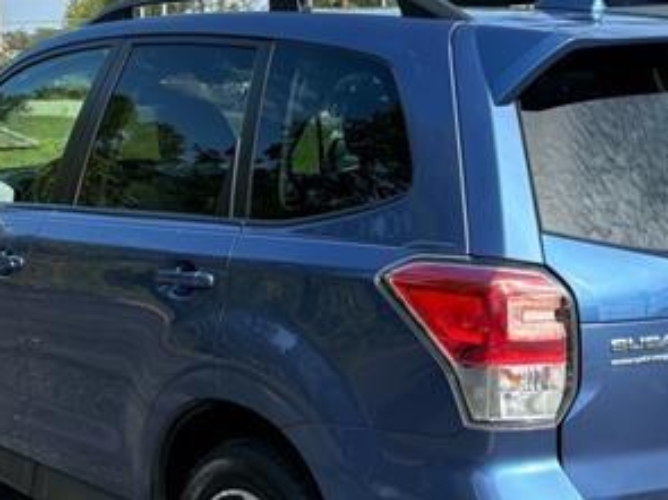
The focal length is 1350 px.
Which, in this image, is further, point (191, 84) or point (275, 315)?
point (191, 84)

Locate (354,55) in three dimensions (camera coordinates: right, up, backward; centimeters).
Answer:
(5, 48, -336)

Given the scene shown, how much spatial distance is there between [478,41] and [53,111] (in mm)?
1951

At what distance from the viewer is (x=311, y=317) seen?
3137mm

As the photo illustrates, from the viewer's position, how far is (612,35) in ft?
10.3

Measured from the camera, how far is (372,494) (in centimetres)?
297

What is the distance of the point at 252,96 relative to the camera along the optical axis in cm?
362

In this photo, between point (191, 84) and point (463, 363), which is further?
point (191, 84)

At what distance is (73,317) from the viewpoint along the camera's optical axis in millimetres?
4018

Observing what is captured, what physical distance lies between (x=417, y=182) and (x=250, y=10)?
1192mm

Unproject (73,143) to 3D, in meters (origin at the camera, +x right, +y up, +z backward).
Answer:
(-0.82, 0.33, -4.28)

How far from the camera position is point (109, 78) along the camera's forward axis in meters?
4.21

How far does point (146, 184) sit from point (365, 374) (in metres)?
1.21

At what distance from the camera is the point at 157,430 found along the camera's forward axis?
3.67 meters

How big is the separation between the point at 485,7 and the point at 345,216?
107 cm

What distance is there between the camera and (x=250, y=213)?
11.4 ft

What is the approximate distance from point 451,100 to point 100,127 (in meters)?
1.50

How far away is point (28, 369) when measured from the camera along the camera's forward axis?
14.1 feet

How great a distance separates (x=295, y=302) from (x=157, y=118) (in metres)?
1.03

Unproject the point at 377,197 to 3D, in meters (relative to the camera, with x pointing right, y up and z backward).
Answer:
(0.10, 0.12, -3.15)
